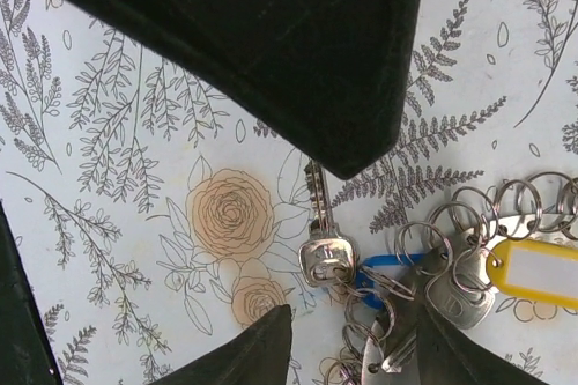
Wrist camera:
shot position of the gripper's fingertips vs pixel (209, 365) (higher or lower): higher
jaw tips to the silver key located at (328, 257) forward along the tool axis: 4.1 cm
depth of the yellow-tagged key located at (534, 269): 16.9 cm
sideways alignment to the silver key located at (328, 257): left 1.0 cm
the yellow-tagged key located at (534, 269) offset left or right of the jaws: right 6.8 cm
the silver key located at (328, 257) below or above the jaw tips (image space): above
